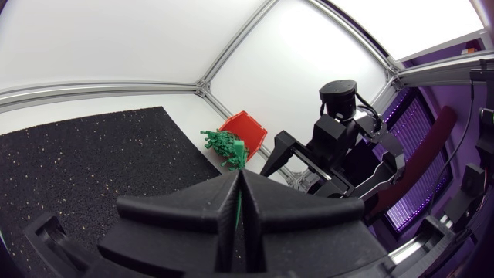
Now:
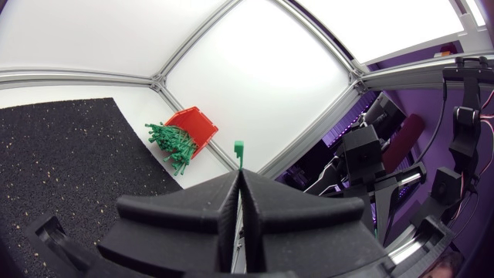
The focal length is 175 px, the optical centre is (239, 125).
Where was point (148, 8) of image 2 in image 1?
[189, 17]
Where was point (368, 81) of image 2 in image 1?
[404, 78]
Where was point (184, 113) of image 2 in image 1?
[235, 118]
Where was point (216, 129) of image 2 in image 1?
[265, 132]
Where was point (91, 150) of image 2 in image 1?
[149, 160]
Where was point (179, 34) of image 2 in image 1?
[220, 40]
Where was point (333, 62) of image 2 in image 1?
[370, 60]
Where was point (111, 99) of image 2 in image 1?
[161, 107]
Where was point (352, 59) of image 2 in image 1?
[387, 56]
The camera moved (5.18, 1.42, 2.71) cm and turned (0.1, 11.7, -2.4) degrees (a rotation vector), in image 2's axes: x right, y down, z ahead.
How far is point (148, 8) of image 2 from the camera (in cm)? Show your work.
Match in image 1: (189, 17)
Lens distortion: too large to triangulate
Depth ≈ 43.2 cm
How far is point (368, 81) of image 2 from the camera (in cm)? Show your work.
Match in image 1: (404, 78)
Lens distortion: too large to triangulate
Depth ≈ 59.8 cm
